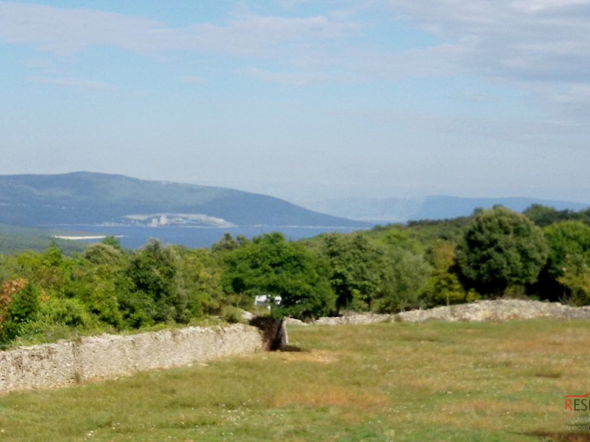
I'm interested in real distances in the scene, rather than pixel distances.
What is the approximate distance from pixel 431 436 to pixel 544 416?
470cm

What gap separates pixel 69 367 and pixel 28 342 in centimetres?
211

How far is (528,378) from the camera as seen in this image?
3017 cm

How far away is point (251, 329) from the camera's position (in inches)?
1570

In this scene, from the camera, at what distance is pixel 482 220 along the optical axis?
73118mm

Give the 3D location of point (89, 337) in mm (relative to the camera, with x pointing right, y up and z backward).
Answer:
(-7364, -4182, -26031)

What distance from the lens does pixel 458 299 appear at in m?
79.3

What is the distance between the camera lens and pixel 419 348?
43.1m

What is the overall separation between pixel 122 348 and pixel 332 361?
12162mm

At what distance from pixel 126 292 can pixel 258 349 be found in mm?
8086

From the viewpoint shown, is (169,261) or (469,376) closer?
(469,376)

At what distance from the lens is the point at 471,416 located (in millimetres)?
21058

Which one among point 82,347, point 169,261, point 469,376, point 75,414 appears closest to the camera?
point 75,414

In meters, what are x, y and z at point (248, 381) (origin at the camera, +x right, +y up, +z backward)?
(-1.76, -6.03, -27.46)

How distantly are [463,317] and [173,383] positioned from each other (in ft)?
139

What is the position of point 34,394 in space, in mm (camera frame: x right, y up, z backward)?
(-7713, -5143, -21455)

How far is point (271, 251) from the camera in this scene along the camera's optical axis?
4229 cm

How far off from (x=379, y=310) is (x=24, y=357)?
192ft

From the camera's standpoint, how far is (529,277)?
72.9 metres

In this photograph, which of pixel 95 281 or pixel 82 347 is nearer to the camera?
pixel 82 347

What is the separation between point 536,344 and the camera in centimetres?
4381

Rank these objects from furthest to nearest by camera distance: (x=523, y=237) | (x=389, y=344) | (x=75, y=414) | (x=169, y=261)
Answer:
(x=523, y=237)
(x=389, y=344)
(x=169, y=261)
(x=75, y=414)

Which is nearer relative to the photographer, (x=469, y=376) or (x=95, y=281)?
(x=469, y=376)
